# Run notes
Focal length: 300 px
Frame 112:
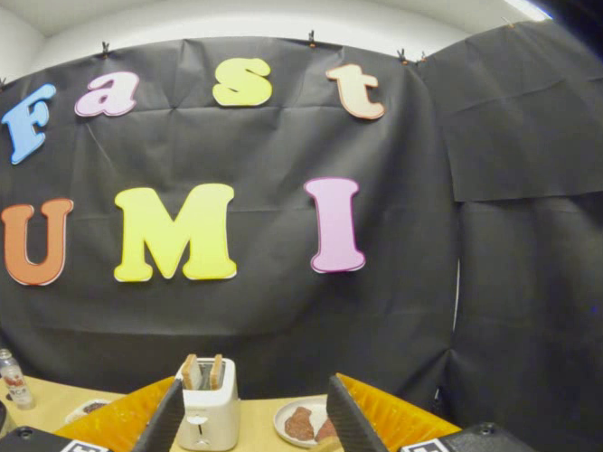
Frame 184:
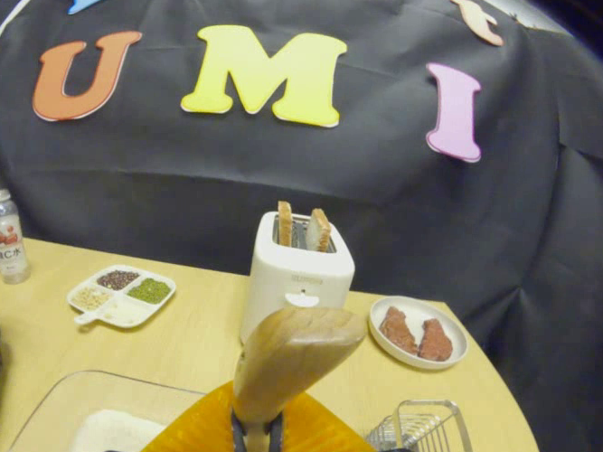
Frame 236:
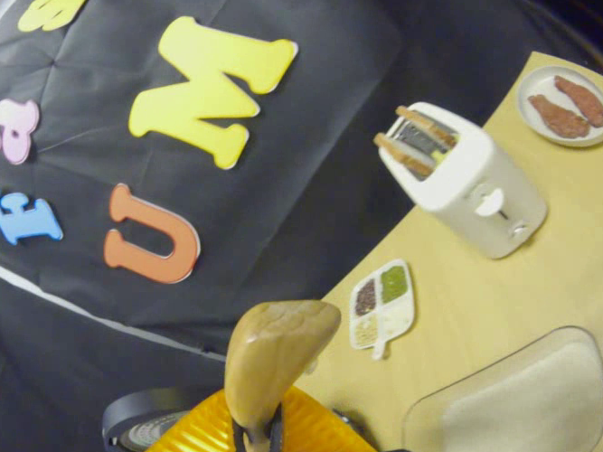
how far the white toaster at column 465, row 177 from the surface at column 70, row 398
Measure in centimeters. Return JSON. {"result_cm": 140.0}
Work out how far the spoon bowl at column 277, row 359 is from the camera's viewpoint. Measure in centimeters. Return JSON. {"result_cm": 8.2}
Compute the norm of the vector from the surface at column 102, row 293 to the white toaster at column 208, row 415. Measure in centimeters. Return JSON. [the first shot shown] {"result_cm": 53.8}
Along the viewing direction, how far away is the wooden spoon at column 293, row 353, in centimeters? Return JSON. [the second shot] {"result_cm": 7.3}
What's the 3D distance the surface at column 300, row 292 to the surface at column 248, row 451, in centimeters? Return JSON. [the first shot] {"result_cm": 50.5}
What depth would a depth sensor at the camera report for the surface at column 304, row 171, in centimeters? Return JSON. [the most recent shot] {"result_cm": 62.8}
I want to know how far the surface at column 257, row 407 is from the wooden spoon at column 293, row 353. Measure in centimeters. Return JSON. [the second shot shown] {"result_cm": 3.7}
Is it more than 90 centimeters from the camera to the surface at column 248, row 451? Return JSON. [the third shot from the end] {"result": false}
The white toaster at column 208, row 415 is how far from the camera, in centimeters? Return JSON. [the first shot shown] {"result_cm": 38.1}
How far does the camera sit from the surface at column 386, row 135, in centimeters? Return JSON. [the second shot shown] {"result_cm": 63.8}
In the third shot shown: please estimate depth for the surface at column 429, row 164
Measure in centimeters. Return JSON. {"result_cm": 32.9}
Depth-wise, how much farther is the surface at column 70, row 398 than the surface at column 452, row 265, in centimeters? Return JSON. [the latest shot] {"result_cm": 23.6}
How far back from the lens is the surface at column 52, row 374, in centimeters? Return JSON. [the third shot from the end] {"result_cm": 55.4}
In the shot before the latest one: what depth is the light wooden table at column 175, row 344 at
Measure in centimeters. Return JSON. {"result_cm": 32.8}
